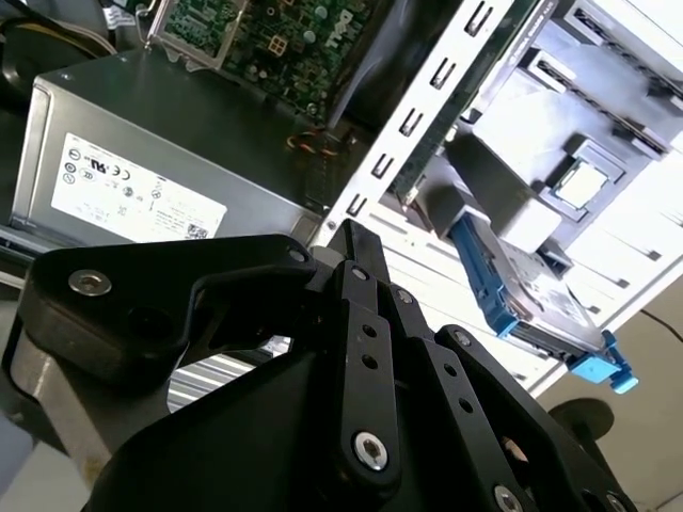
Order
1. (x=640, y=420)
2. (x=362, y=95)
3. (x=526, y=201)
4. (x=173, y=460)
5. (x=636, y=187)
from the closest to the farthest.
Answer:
(x=173, y=460) → (x=362, y=95) → (x=526, y=201) → (x=636, y=187) → (x=640, y=420)

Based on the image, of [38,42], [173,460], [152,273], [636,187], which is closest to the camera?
[173,460]

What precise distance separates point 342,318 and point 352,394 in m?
0.023

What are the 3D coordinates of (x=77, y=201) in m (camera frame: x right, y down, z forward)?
(-0.131, -0.027, 0.209)

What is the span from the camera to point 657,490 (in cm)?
227.9

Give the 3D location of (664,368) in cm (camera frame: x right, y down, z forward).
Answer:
(133.0, 46.6, 171.5)

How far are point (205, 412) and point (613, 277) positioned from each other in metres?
0.481

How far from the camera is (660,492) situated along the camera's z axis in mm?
2292

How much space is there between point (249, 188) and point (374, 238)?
82 mm

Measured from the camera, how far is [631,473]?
2206 millimetres

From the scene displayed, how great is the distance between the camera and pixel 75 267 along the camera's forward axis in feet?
0.238

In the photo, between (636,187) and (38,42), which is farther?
(636,187)

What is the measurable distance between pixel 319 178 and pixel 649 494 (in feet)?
9.965

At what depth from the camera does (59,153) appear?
0.642 feet

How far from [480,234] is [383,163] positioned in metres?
0.180

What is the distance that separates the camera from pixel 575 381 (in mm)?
1791

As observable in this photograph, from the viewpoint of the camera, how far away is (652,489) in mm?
2289

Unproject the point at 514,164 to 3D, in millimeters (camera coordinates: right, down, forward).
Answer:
(150, -78, 360)

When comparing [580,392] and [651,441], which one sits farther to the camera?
[651,441]

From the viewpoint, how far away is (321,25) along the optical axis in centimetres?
29.5

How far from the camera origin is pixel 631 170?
0.359 m

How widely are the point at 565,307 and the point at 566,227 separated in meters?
0.116

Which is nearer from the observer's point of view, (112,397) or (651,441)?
(112,397)
